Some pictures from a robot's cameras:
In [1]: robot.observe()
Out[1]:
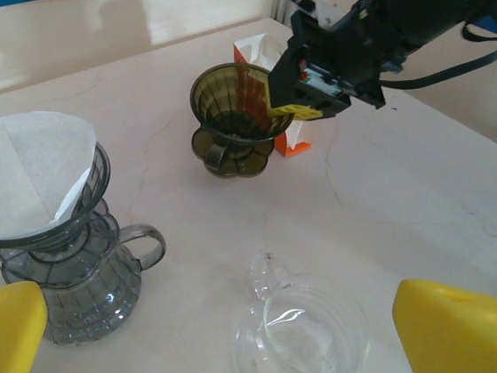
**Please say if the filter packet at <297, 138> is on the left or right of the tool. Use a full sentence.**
To center on the filter packet at <297, 138>, the arm must translate right.

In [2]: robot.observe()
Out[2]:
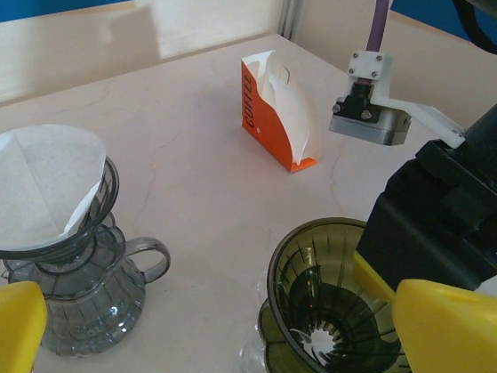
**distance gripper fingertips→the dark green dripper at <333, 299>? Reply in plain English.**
Distance from the fingertips to the dark green dripper at <333, 299>: 19.7 cm.

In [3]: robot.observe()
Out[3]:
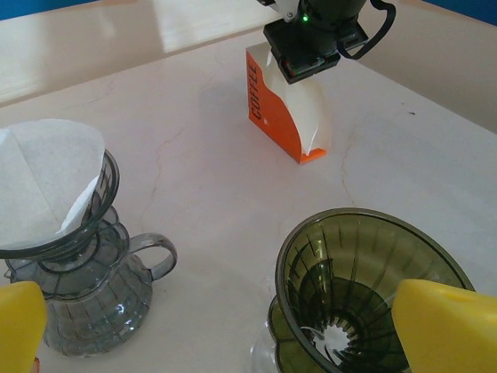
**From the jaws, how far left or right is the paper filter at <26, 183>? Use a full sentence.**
The left/right displacement of the paper filter at <26, 183> relative to the tool tip is 13.9 cm left.

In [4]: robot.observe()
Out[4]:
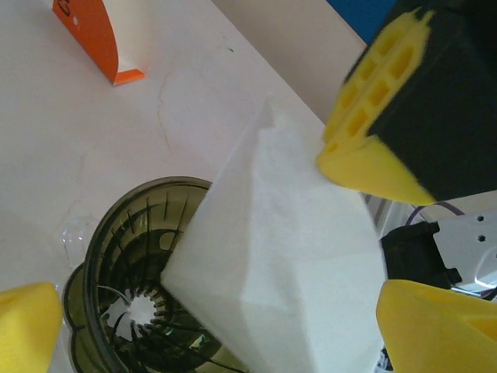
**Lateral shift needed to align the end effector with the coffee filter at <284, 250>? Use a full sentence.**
The arm's lateral step to align the jaws with the coffee filter at <284, 250> is 2.5 cm right.

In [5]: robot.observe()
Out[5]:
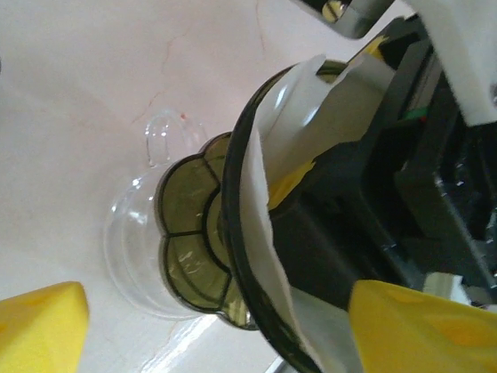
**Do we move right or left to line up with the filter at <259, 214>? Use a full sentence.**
In the photo, the filter at <259, 214> is found to the right of the gripper.

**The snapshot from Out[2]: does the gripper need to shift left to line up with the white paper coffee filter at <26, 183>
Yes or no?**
yes

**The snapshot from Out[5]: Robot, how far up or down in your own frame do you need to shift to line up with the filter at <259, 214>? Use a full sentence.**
The vertical component of the filter at <259, 214>'s offset from the gripper axis, in the wrist image, is 2.2 cm up.

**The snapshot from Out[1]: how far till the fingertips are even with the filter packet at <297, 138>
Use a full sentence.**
Counting only the direction the gripper points, the filter packet at <297, 138> is ahead of the jaw tips by 41.3 cm.

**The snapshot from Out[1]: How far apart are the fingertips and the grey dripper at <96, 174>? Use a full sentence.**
The grey dripper at <96, 174> sits 18.1 cm from the gripper's fingertips.

